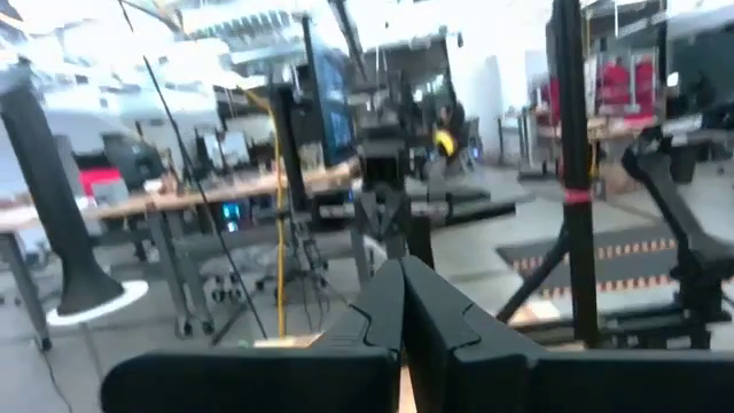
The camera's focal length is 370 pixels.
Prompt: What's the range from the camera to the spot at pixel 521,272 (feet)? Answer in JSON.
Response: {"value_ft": 9.1}

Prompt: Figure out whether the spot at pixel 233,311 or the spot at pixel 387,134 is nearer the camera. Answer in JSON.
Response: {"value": "spot at pixel 387,134"}

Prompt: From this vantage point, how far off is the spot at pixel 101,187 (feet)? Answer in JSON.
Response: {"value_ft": 8.8}

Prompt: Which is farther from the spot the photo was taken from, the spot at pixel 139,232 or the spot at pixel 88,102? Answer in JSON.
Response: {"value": "spot at pixel 88,102"}

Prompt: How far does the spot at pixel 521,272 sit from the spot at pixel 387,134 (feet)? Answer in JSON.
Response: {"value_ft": 8.4}

